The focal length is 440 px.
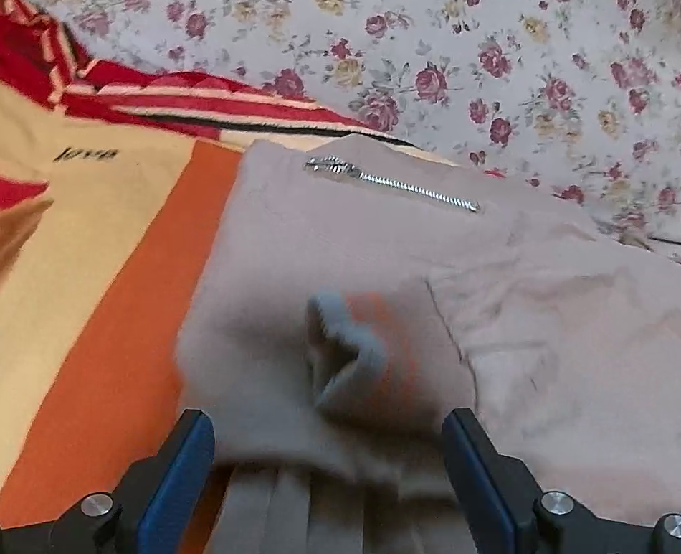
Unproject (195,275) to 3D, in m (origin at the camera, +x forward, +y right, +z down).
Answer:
(0.214, -0.073, -0.001)

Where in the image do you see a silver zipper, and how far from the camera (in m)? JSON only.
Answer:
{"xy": [393, 184], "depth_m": 0.249}

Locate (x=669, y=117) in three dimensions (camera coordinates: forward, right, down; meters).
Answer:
(0.327, 0.326, -0.163)

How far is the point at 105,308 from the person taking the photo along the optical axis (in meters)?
0.181

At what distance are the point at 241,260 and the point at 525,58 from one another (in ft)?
0.971

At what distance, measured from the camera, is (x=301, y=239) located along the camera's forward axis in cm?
19.8

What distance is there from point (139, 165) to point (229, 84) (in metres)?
0.099

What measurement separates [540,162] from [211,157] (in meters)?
0.265

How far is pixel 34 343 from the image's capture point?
0.155 meters

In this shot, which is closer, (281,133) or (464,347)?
(464,347)

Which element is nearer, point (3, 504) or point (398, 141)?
point (3, 504)

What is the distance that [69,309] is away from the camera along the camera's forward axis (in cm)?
17.3

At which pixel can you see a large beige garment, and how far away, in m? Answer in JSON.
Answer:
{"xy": [544, 338], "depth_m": 0.177}

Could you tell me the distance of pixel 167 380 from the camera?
16.8cm

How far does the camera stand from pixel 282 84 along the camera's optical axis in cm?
32.3

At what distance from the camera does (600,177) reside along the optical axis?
13.42 inches

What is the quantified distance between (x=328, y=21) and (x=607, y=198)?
11.23 inches

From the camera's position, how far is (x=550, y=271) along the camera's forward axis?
204 mm

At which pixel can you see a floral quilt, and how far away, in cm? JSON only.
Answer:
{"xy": [472, 0], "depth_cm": 30.2}

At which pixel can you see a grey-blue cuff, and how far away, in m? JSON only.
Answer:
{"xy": [346, 344], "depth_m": 0.152}

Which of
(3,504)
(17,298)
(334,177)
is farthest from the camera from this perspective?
(334,177)
